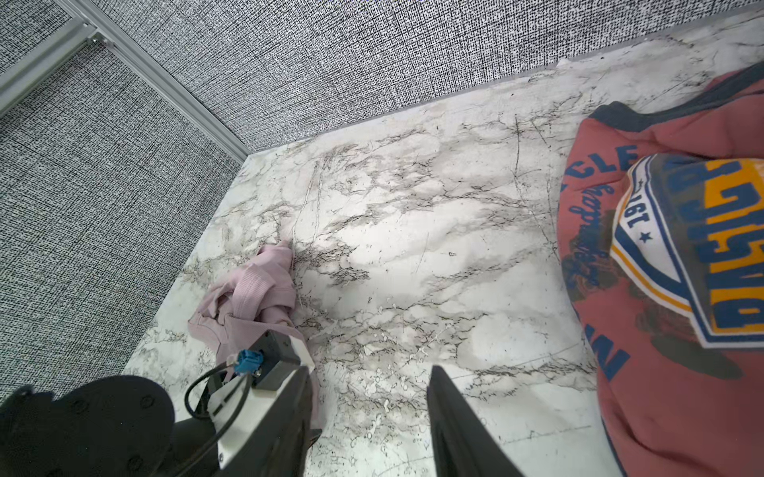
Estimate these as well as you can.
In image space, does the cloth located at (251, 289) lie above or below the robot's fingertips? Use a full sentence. The cloth located at (251, 289) appears above the robot's fingertips in the picture.
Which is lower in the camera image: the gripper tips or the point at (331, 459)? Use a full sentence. In the camera image, the point at (331, 459) appears lower than the gripper tips.
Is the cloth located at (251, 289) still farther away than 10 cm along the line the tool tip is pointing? yes
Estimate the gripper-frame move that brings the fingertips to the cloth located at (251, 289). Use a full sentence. In the end effector's own frame, reaching the cloth located at (251, 289) takes a move of 15.7 cm left, 13.9 cm down and 22.4 cm forward.
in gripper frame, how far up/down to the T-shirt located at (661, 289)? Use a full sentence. The TCP, moving up or down in the tool frame to center on the T-shirt located at (661, 289), needs to go 2.1 cm down.
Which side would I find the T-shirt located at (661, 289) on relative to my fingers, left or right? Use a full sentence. Relative to the end effector, the T-shirt located at (661, 289) falls on the right.
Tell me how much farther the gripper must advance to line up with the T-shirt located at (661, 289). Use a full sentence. The fingertips would draw level with the T-shirt located at (661, 289) after a forward move of 7.3 cm.
